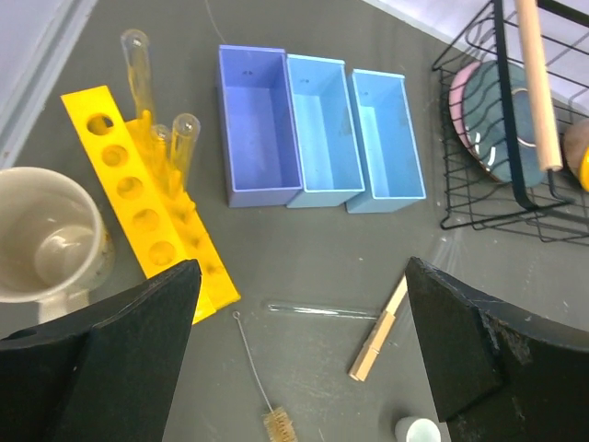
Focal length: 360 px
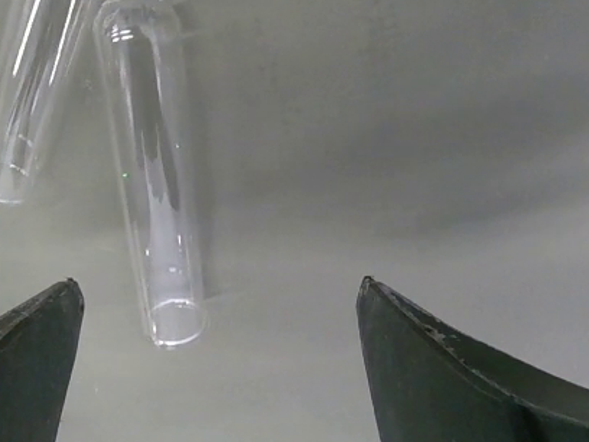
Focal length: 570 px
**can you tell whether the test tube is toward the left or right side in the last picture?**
left

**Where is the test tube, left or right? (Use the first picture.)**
left

